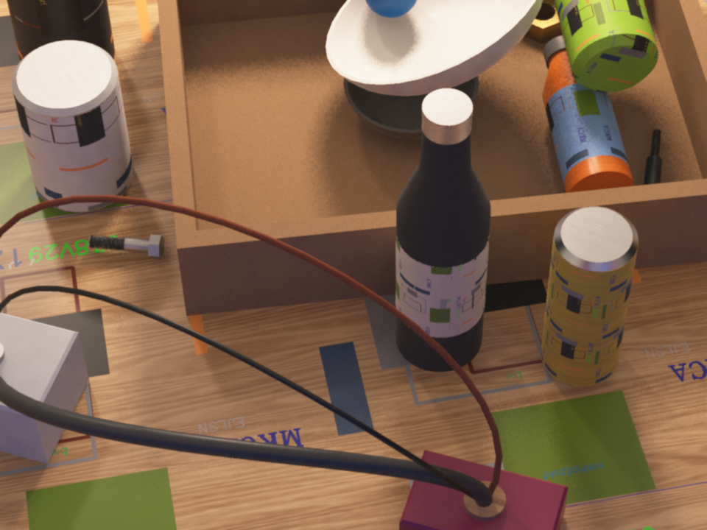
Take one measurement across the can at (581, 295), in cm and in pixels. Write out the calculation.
True span ≈ 5.1 cm
Edge pixels: (548, 290), (627, 303)
Span in pixels = √((627 - 548)² + (303 - 290)²) = 80 px
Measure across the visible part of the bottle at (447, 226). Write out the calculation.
True span ≈ 5.8 cm
Edge pixels: (396, 224), (489, 229)
Span in pixels = √((489 - 396)² + (229 - 224)²) = 93 px
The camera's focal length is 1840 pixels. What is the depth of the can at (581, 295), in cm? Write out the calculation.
Depth = focal length · true span / span in pixels = 1840 · 5.1 / 80 = 117.3 cm
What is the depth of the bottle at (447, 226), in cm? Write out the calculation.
Depth = focal length · true span / span in pixels = 1840 · 5.8 / 93 = 114.8 cm
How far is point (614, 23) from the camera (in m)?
1.306
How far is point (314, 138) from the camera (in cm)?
138.7
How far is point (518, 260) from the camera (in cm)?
128.5
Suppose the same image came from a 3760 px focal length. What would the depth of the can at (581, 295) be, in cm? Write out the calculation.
Depth = focal length · true span / span in pixels = 3760 · 5.1 / 80 = 239.7 cm
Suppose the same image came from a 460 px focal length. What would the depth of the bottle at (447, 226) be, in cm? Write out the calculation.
Depth = focal length · true span / span in pixels = 460 · 5.8 / 93 = 28.7 cm
